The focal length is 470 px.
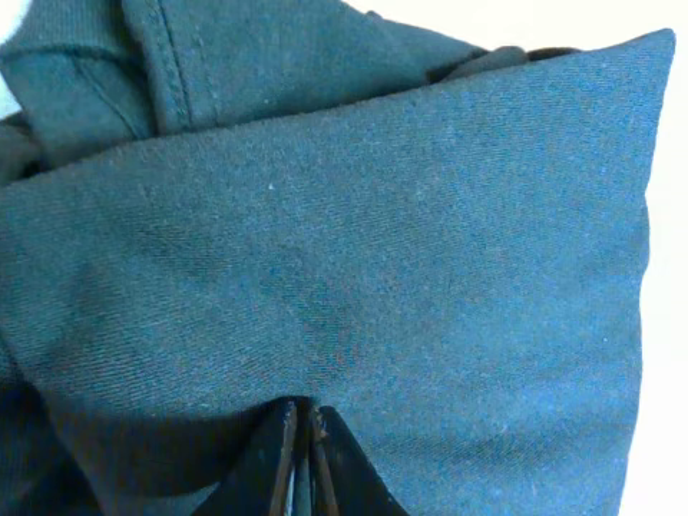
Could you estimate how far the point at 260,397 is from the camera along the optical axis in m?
0.087

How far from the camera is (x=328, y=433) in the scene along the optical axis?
0.255 feet

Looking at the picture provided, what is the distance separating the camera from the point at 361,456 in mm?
70

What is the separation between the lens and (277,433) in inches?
2.95

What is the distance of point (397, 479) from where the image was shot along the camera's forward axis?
0.373 ft
